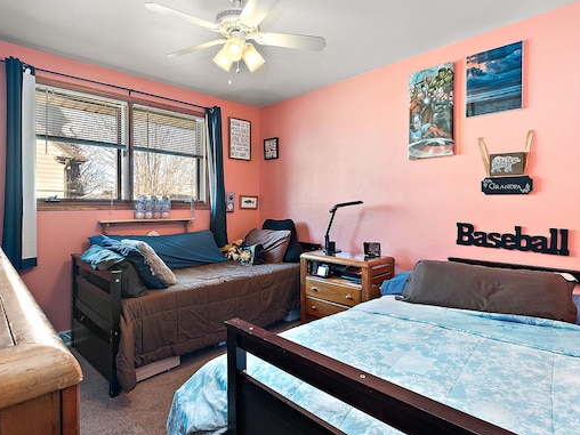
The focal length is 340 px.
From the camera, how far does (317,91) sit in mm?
3667

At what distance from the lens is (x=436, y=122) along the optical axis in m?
2.70

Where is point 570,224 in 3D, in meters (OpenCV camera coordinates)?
(1.80, 0.04, 2.13)

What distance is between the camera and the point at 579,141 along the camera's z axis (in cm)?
208

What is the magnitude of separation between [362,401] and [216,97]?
12.5 feet

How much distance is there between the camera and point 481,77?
97.7 inches

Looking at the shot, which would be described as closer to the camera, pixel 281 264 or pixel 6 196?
pixel 6 196

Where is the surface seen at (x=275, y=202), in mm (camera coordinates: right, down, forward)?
(-172, -184, 4218)

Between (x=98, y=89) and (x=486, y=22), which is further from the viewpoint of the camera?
(x=98, y=89)

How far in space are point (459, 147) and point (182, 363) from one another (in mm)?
2683

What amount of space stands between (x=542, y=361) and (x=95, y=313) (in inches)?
103

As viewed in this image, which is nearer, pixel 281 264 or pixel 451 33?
pixel 451 33

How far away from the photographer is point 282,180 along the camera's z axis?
411cm

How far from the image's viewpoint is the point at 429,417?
25.5 inches

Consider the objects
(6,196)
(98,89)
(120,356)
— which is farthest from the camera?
(98,89)

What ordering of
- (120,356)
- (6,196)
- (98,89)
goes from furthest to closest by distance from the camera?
(98,89) > (6,196) > (120,356)

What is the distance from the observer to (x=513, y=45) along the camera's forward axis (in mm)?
2318

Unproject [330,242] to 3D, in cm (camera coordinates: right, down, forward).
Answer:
(38, 23, 314)

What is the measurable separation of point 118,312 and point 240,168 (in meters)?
2.41

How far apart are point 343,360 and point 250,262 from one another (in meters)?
2.21

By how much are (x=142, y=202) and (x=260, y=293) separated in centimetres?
151

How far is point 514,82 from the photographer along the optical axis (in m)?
2.32

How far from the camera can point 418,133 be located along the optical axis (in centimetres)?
282
